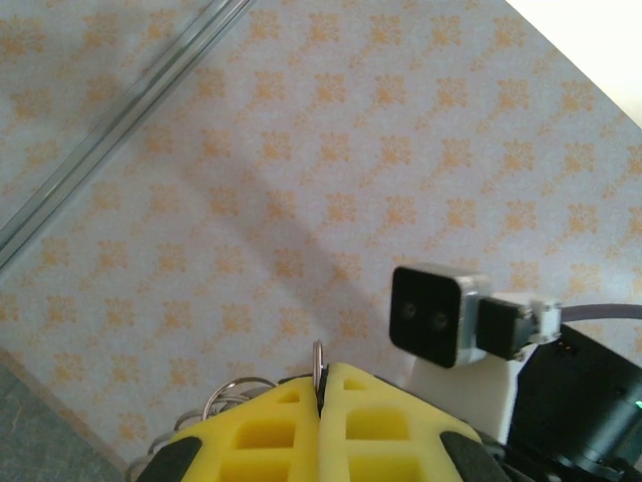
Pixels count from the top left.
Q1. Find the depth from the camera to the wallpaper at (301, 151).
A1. About 0.623 metres from the camera.

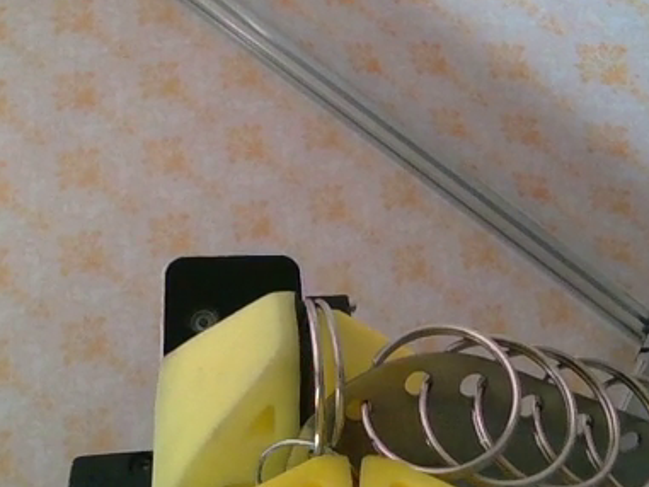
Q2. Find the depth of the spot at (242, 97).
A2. About 0.809 metres from the camera.

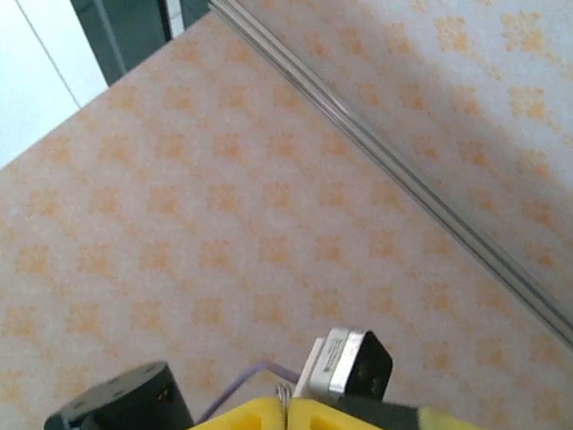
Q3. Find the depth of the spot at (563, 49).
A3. About 0.519 metres from the camera.

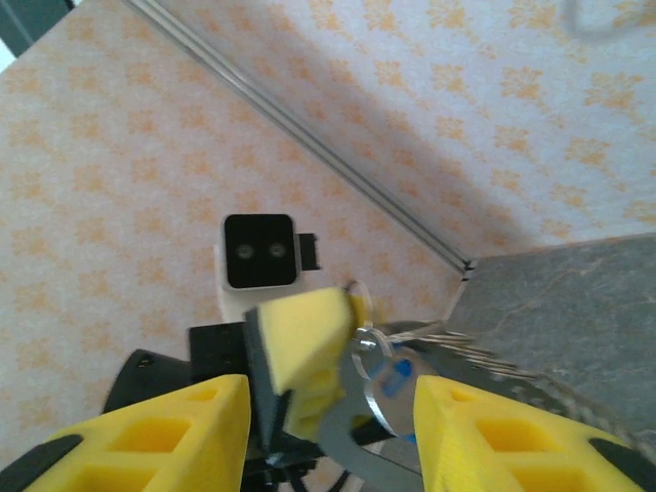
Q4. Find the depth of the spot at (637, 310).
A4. About 0.492 metres from the camera.

